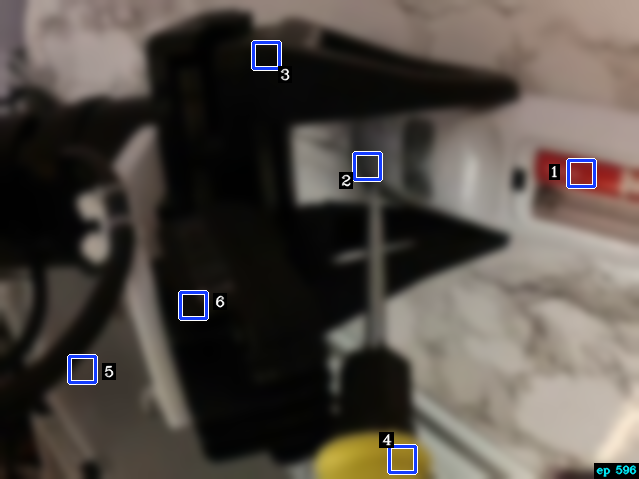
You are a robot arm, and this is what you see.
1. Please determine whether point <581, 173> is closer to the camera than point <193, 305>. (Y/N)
N
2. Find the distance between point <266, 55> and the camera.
5.6 inches
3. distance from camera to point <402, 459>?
3.3 inches
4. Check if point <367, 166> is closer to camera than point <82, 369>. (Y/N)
Y
